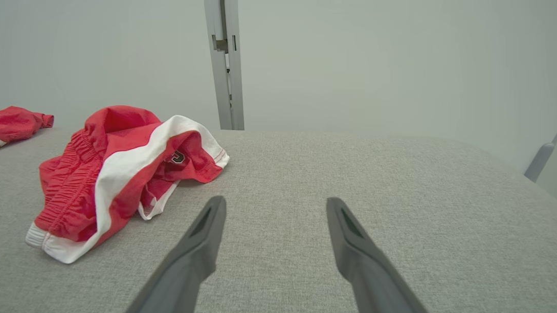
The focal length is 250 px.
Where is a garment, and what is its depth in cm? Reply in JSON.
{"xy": [129, 156], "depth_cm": 23.7}
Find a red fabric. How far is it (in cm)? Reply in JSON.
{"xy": [13, 123], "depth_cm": 44.0}
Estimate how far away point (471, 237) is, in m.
0.240
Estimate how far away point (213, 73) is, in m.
0.697
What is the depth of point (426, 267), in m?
0.212
